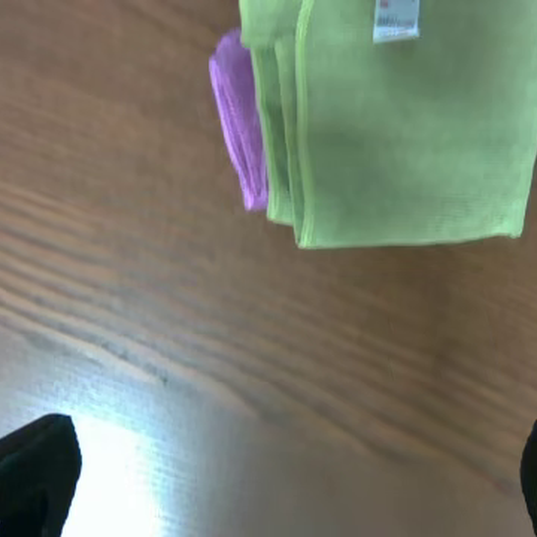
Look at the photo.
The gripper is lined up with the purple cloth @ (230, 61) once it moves 0.03 m left and 0.06 m up.
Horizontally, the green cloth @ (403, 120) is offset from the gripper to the right.
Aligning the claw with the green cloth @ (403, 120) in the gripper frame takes 0.05 m right and 0.03 m up.
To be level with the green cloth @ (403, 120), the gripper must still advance 0.18 m.
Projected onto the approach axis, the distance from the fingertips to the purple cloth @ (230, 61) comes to 0.19 m.
